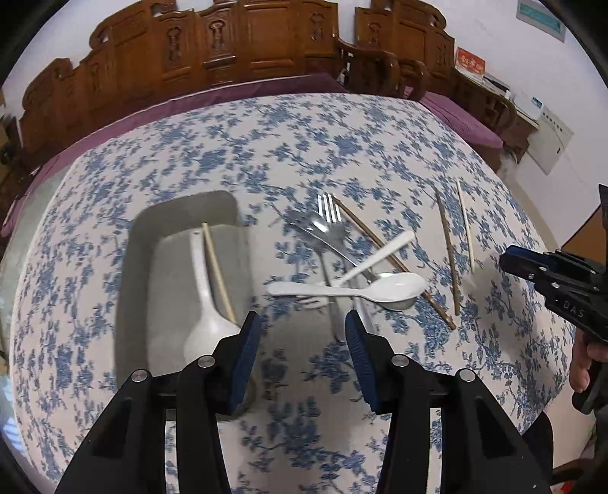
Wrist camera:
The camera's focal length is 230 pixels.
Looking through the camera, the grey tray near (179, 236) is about 25.3 centimetres away.
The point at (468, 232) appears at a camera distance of 27.5 centimetres.
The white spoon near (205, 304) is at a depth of 20.0 centimetres.
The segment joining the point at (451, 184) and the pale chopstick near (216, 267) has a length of 39.0 centimetres.
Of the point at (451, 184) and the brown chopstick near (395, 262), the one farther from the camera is the point at (451, 184).
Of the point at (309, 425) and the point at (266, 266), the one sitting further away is the point at (266, 266).
